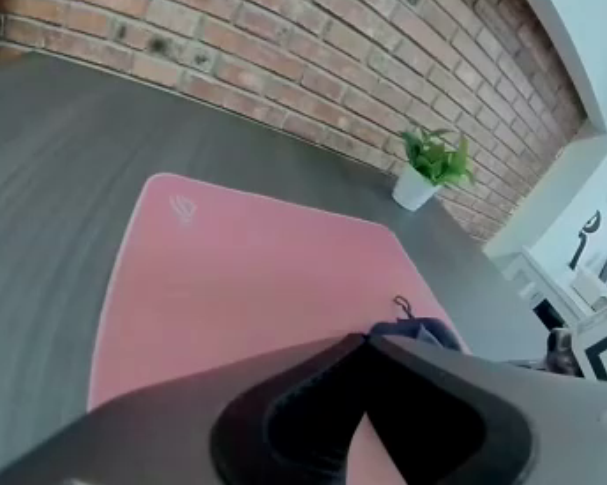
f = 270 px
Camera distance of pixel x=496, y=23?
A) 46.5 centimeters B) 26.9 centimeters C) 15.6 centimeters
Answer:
A)
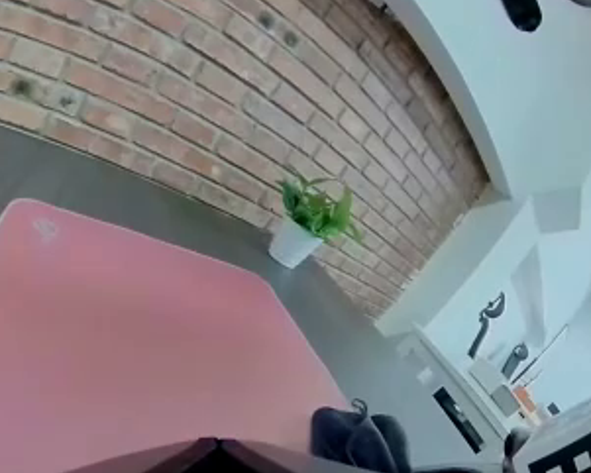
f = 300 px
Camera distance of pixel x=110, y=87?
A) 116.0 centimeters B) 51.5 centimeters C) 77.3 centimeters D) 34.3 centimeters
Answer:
B)
